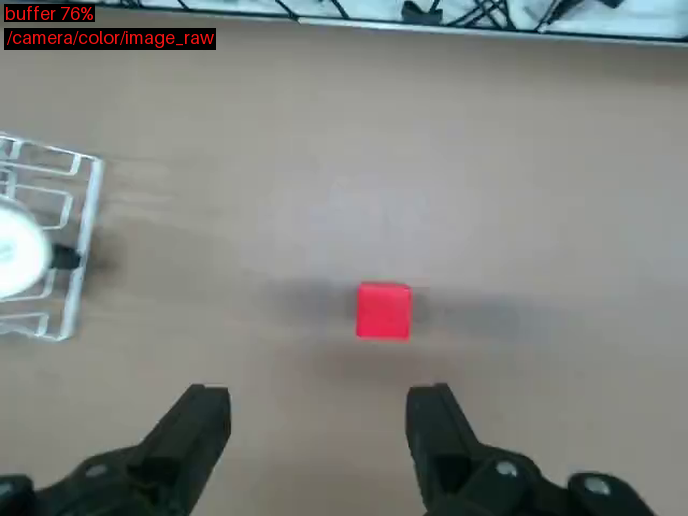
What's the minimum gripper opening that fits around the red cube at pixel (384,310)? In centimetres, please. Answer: 5.1 cm
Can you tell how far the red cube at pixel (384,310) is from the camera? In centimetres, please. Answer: 38.8 cm
